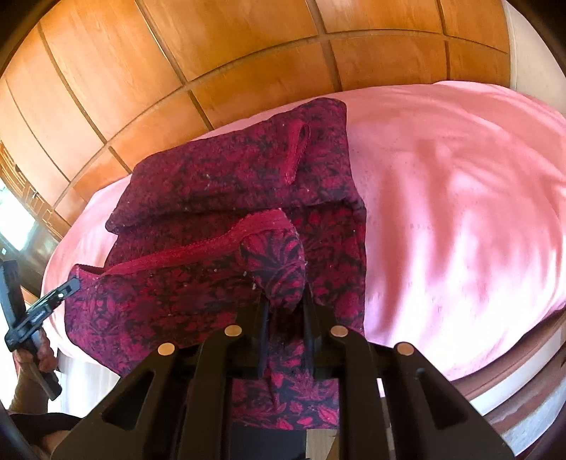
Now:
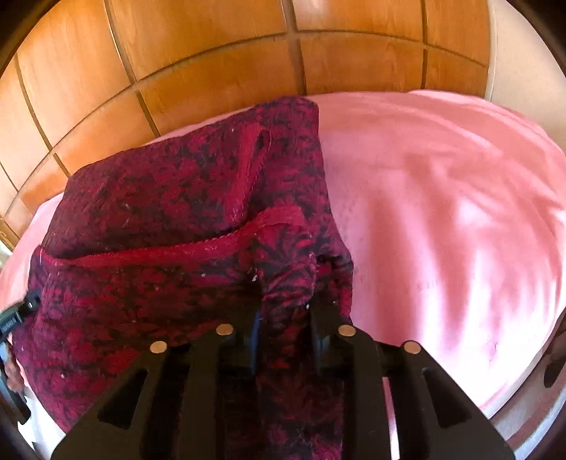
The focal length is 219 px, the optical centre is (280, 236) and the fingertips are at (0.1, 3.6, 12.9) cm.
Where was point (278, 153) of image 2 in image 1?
[315, 140]
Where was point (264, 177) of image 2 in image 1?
[306, 155]
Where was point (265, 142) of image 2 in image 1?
[306, 132]
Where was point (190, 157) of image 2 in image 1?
[253, 144]
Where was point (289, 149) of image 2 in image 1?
[322, 136]
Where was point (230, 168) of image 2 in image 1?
[282, 150]
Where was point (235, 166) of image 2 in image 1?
[286, 148]
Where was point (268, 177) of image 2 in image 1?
[308, 155]
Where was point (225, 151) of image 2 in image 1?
[278, 139]
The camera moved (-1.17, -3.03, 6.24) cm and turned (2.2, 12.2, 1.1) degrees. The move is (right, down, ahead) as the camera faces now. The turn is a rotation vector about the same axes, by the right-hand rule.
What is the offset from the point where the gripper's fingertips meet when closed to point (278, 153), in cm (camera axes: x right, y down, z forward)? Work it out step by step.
In image 1: (315, 140)
Lens distortion: too large to triangulate
Depth ≈ 15.1 cm
Right of the camera ≈ -0.2 cm
Down from the camera ≈ -6.0 cm
From the fingertips = (right, down, depth) − fingertips = (-0.2, -6.0, 15.1) − (0.1, 3.6, 12.9) = (-0.3, -9.6, 2.2) cm
Between the fingers? no
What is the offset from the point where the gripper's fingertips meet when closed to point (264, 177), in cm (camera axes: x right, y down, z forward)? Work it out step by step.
In image 1: (306, 155)
Lens distortion: too large to triangulate
Depth ≈ 13.9 cm
Right of the camera ≈ -1.1 cm
Down from the camera ≈ -3.9 cm
From the fingertips = (right, down, depth) − fingertips = (-1.1, -3.9, 13.9) − (0.1, 3.6, 12.9) = (-1.2, -7.5, 1.0) cm
Between the fingers? no
